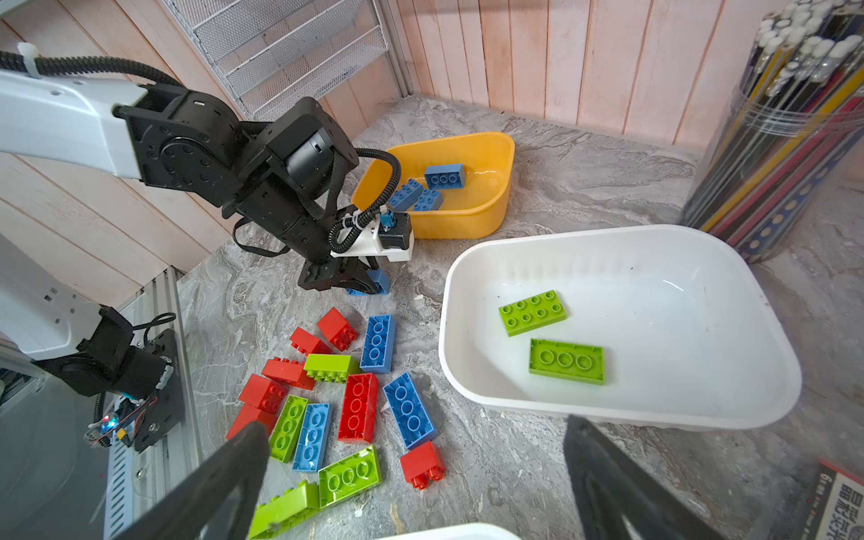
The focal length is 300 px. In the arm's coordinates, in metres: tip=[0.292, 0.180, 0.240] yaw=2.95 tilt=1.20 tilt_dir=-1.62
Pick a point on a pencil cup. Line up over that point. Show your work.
Pencil cup: at (763, 209)
Where the gripper would land: (496, 502)
Gap right in the image ≈ 0.267 m
Gap up in the image ≈ 0.176 m
Image right, in the arm's axes = (cos(yaw), sin(yaw)) = (cos(2.95), sin(2.95)) = (-0.982, 0.190)
Image up, in the arm's axes = (-sin(yaw), cos(yaw)) = (-0.190, -0.982)
Move = gap right × image right + gap up × image up = 0.267 × (-0.982, 0.190) + 0.176 × (-0.190, -0.982) = (-0.296, -0.122) m
New position = tip + move = (0.292, 0.180) + (-0.296, -0.122) = (-0.004, 0.058) m
Length of the move = √((-0.296)² + (-0.122)²) = 0.320 m
Lined up already (within 0.02 m)? 0.320 ≥ 0.02, so no
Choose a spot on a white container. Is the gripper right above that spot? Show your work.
White container: at (661, 295)
Where the gripper would land: (496, 502)
Gap right in the image ≈ 0.193 m
Gap up in the image ≈ 0.149 m
Image right, in the arm's axes = (cos(yaw), sin(yaw)) = (cos(2.95), sin(2.95)) = (-0.982, 0.190)
Image up, in the arm's axes = (-sin(yaw), cos(yaw)) = (-0.190, -0.982)
Move = gap right × image right + gap up × image up = 0.193 × (-0.982, 0.190) + 0.149 × (-0.190, -0.982) = (-0.218, -0.110) m
New position = tip + move = (0.292, 0.180) + (-0.218, -0.110) = (0.074, 0.070) m
Length of the move = √((-0.218)² + (-0.110)²) = 0.244 m
Lined up (within 0.02 m)? 0.244 ≥ 0.02, so no
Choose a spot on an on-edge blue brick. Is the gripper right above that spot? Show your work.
On-edge blue brick: at (316, 420)
Where the gripper would land: (496, 502)
Gap right in the image ≈ -0.190 m
Gap up in the image ≈ 0.077 m
Image right, in the arm's axes = (cos(yaw), sin(yaw)) = (cos(2.95), sin(2.95)) = (-0.982, 0.190)
Image up, in the arm's axes = (-sin(yaw), cos(yaw)) = (-0.190, -0.982)
Move = gap right × image right + gap up × image up = -0.190 × (-0.982, 0.190) + 0.077 × (-0.190, -0.982) = (0.172, -0.112) m
New position = tip + move = (0.292, 0.180) + (0.172, -0.112) = (0.464, 0.068) m
Length of the move = √(0.172² + (-0.112)²) = 0.205 m
Lined up (within 0.02 m)? 0.205 ≥ 0.02, so no
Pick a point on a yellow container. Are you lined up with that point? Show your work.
Yellow container: at (469, 216)
Where the gripper would land: (496, 502)
Gap right in the image ≈ 0.024 m, after correcting for the viewing angle (in raw pixels, the point is left of the landing spot)
Gap up in the image ≈ 0.270 m
Image right, in the arm's axes = (cos(yaw), sin(yaw)) = (cos(2.95), sin(2.95)) = (-0.982, 0.190)
Image up, in the arm's axes = (-sin(yaw), cos(yaw)) = (-0.190, -0.982)
Move = gap right × image right + gap up × image up = 0.024 × (-0.982, 0.190) + 0.270 × (-0.190, -0.982) = (-0.075, -0.261) m
New position = tip + move = (0.292, 0.180) + (-0.075, -0.261) = (0.217, -0.081) m
Length of the move = √((-0.075)² + (-0.261)²) = 0.272 m
Lined up (within 0.02 m)? 0.272 ≥ 0.02, so no
